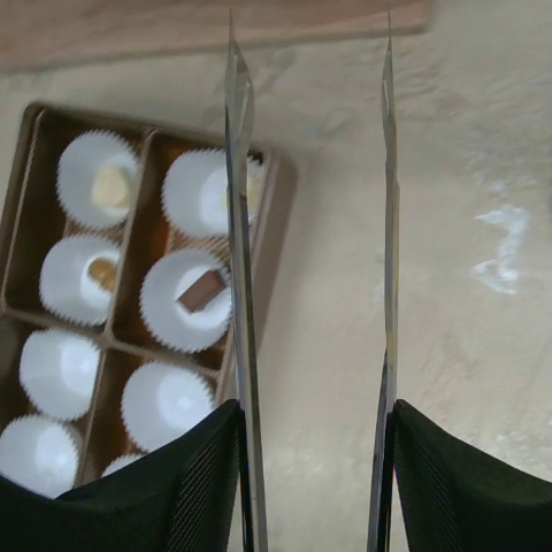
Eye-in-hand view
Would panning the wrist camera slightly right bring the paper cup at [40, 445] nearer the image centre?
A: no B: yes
A: no
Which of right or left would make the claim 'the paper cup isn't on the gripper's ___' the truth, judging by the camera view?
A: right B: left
A: right
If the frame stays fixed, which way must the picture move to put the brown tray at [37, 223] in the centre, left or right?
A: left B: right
B: right
